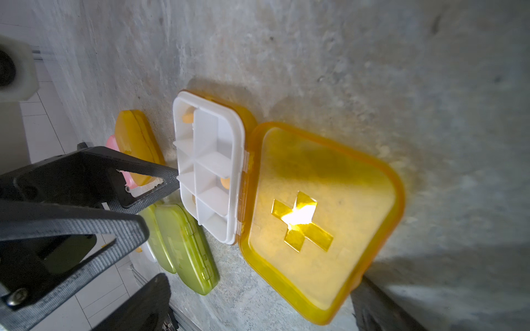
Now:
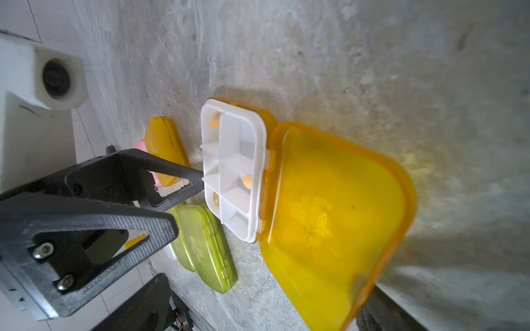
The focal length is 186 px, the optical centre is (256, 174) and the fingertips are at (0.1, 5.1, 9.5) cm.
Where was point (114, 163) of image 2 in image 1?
[77, 163]
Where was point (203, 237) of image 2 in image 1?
[181, 238]
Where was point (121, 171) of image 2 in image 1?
[85, 171]
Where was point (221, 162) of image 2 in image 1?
[196, 161]
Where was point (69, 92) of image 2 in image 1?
[15, 83]
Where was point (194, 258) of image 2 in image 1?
[173, 260]
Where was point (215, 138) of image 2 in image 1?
[190, 134]
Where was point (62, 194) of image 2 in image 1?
[10, 198]
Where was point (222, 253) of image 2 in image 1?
[202, 253]
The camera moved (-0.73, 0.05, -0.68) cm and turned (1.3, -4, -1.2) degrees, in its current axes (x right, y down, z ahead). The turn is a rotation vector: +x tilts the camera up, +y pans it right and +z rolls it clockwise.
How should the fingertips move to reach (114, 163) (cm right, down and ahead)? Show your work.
Match in image 1: (77, 163)
Lens distortion: small
With the camera's turn undone = (77, 163) rotated by (-1.3, 4, 1.2) degrees = (101, 164)
Parallax in x = 101 - 114 = -13 px
Pixels from centre = 101 - 256 = -155 px
Depth = (focal length * move right - pixels from centre * move ahead) / parallax = (186 * (-0.73) - (-155) * (-0.68)) / (-13) = (-135.78 - 105.4) / (-13) = -241.18 / (-13) = 18.6 cm
Right of the camera = (x - centre x) * depth / focal length = (114 - 256) * 18.6 / 186 = -14.2 cm
Down from the camera = (y - centre y) * depth / focal length = (163 - 174) * 18.6 / 186 = -1.1 cm
Offset = (right, down, depth) - fingertips = (-14.2, -1.1, 18.6) - (0.1, 5.1, 9.5) = (-14.3, -6.2, 9.1) cm
Between the fingers? no
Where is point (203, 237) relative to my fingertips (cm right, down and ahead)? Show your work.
Match in image 1: (181, 238)
Lens distortion: small
With the camera's turn undone = (181, 238) rotated by (-1.3, 4, 1.2) degrees = (194, 240)
Parallax in x = 194 - 203 = -9 px, too small to triangulate
Depth by eye ≈ 19.8 cm
Right of the camera ≈ -5.7 cm
Down from the camera ≈ 6.2 cm
Offset = (right, down, depth) - fingertips = (-5.7, 6.2, 19.8) - (0.1, 5.1, 9.5) = (-5.8, 1.1, 10.3) cm
Between the fingers? no
